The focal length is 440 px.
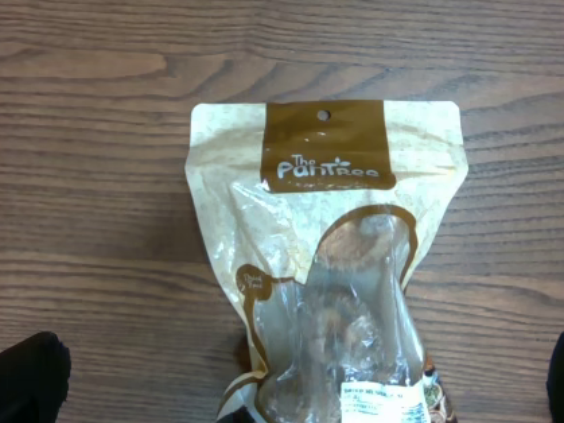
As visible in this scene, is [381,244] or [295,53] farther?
[295,53]

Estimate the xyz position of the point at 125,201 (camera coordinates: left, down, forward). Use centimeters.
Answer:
(9.2, -0.6, 26.3)

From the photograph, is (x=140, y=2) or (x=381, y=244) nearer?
(x=381, y=244)

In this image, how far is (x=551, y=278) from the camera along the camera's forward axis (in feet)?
0.832

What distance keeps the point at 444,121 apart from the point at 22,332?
0.280m

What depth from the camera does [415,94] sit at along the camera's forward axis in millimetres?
254

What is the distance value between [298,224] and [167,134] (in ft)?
0.322

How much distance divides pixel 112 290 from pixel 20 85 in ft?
0.441

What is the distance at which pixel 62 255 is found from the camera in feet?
0.872

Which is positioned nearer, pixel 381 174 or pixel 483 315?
pixel 381 174

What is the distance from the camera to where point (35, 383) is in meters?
0.088

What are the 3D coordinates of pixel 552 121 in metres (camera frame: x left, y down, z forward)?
(-0.161, -0.053, 0.251)

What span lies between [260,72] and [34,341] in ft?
0.667

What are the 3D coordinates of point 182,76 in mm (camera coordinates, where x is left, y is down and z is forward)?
(59, -80, 260)

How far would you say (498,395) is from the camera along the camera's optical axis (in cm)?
25.7

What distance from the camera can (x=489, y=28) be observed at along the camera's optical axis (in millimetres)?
251

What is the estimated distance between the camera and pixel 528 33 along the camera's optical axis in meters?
0.250

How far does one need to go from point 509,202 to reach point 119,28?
254 mm

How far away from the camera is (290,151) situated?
0.235 meters

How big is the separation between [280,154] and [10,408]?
0.568 feet

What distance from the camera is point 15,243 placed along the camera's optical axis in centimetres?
26.7
